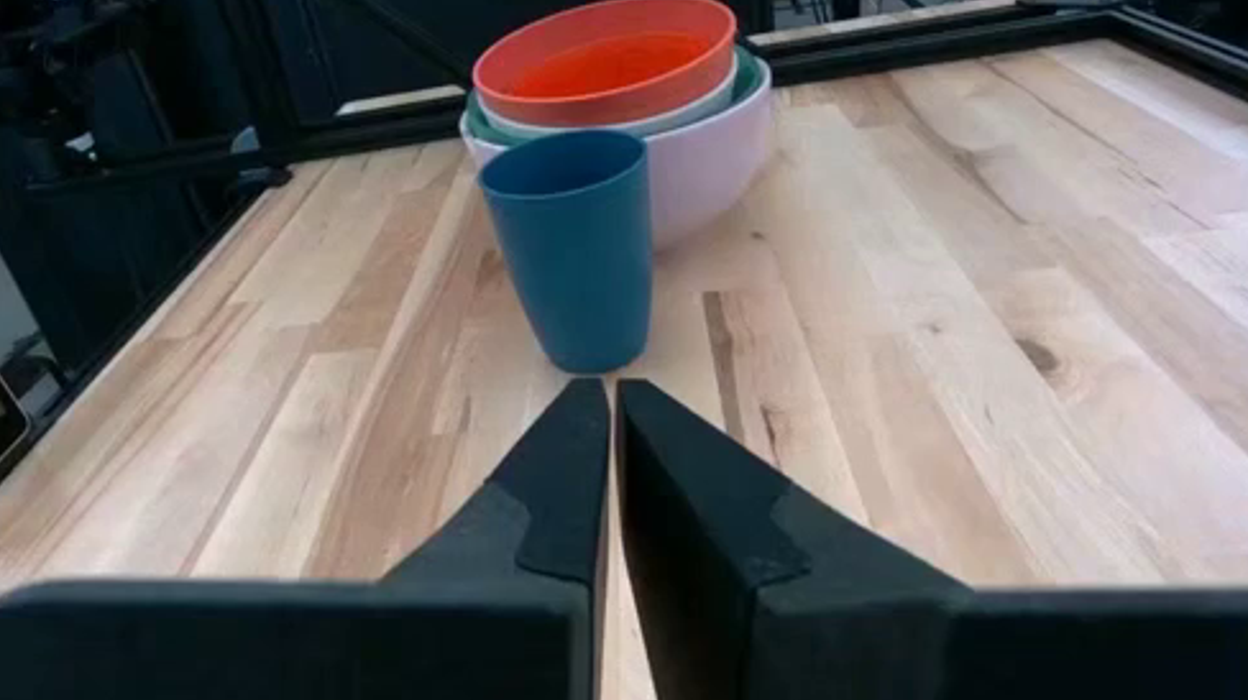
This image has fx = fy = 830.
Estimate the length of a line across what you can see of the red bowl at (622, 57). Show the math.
Real size ≈ 14.3 cm
Edge pixels: (474, 79), (733, 46)
Size in pixels = √((733 − 474)² + (79 − 46)²) = 261 px
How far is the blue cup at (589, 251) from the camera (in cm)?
37.9
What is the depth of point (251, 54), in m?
0.74
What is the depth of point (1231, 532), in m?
0.26
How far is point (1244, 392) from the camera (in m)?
0.31
